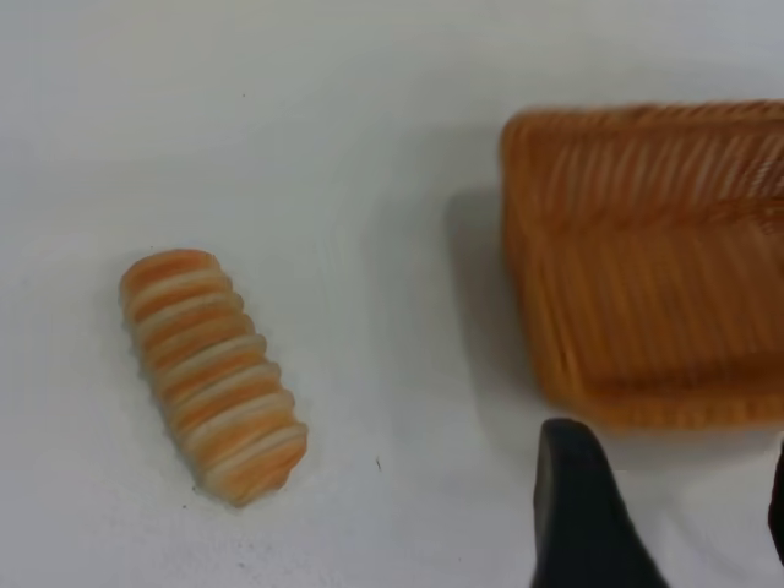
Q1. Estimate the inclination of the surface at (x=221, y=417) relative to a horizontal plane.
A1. 14°

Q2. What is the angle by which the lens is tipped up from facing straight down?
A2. 31°

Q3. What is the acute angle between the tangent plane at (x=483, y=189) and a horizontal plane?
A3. 0°

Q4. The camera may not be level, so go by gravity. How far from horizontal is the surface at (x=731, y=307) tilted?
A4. 8°

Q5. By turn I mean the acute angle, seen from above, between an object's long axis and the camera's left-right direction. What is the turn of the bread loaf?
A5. 61°

